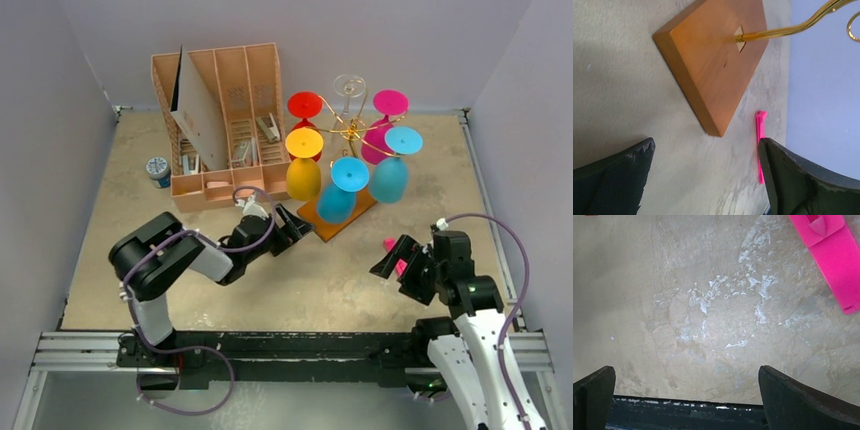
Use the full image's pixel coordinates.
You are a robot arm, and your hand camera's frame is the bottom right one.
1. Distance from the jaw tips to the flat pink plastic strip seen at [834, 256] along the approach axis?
About 6.2cm.
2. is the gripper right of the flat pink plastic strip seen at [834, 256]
No.
